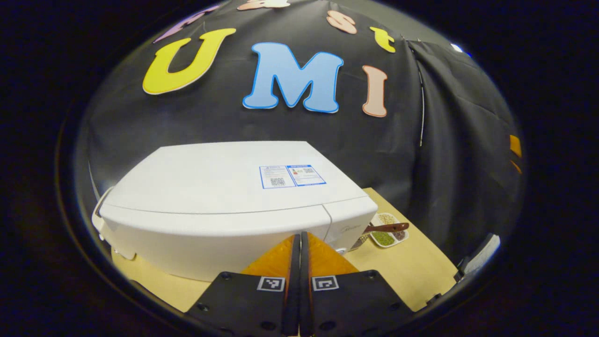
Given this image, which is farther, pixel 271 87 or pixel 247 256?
pixel 271 87

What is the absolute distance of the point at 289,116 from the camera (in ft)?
1.601

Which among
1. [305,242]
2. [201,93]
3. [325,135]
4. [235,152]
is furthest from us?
[325,135]

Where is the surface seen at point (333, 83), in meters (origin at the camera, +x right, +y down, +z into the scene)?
(0.132, -0.386, 0.472)

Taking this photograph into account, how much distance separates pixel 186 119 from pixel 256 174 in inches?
15.29

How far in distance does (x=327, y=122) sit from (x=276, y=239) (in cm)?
51.9

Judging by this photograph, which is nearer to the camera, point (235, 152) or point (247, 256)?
point (247, 256)

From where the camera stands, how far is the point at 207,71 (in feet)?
1.009

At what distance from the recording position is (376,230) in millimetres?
291

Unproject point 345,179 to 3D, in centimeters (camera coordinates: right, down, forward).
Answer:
(7.2, 1.4, 22.5)

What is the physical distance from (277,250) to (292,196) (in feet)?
0.256

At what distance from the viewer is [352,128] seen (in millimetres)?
590

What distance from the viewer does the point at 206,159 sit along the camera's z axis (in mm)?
238

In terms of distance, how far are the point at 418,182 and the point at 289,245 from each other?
0.941 metres

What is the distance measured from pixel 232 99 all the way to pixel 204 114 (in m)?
0.105

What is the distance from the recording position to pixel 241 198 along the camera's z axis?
0.160 metres

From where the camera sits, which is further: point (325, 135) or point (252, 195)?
point (325, 135)

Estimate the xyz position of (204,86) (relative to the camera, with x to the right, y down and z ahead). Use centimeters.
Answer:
(-30.1, -30.8, 33.0)

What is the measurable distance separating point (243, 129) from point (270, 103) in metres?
0.131

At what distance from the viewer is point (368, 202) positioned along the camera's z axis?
0.175m

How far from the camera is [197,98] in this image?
33.8 cm

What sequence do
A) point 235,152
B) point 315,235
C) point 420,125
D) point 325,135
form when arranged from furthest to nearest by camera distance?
1. point 420,125
2. point 325,135
3. point 235,152
4. point 315,235

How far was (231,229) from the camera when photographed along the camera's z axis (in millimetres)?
120
